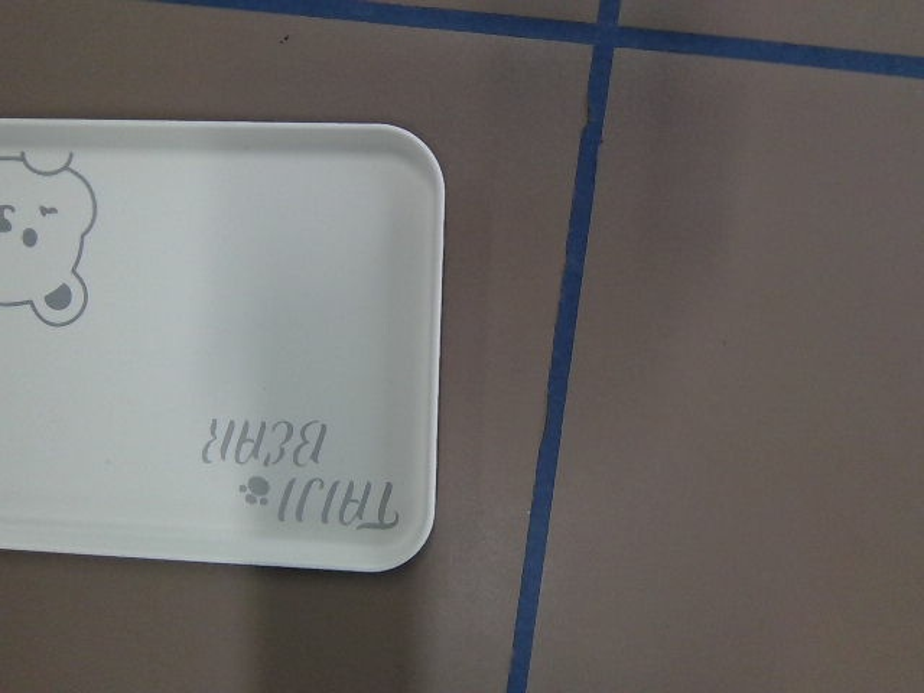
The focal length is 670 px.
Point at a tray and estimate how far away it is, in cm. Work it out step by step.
Location: (220, 288)
Endpoints: (215, 561), (222, 123)
Size in the image = sqrt((222 - 215)^2 + (561 - 123)^2) = 438 px
Physical size ≈ 22.4 cm
Depth = focal length * physical size / size in the image = 670 * 22.4 / 438 = 34.3 cm
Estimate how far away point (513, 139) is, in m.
0.33
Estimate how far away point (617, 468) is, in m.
0.34
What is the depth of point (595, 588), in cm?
34.3
